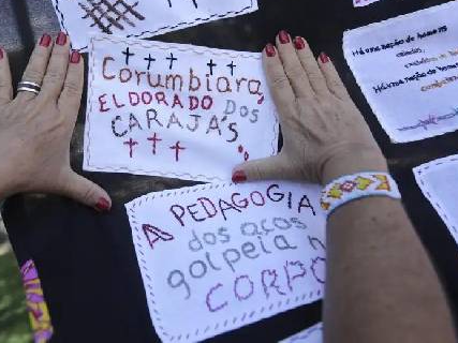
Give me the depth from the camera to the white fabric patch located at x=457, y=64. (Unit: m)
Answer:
0.567
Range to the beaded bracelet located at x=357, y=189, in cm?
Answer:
45.6
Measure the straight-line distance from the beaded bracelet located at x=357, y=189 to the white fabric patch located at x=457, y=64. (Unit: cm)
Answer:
20.2
